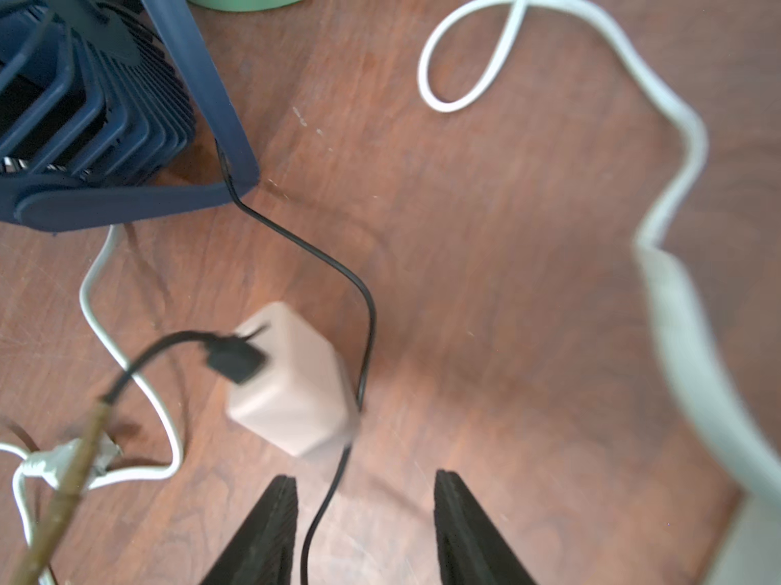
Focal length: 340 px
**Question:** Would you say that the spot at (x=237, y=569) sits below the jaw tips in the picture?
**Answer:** yes

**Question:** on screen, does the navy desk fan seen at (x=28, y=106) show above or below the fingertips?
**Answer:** above

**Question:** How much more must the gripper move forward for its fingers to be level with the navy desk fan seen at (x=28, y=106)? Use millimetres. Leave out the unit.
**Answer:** 64

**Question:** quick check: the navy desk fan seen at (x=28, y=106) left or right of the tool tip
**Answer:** left

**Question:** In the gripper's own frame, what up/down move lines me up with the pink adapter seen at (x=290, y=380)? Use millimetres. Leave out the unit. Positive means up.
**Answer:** 21

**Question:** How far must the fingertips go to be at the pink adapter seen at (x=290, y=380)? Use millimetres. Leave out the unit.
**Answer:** 40

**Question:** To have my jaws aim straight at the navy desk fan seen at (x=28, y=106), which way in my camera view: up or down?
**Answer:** up

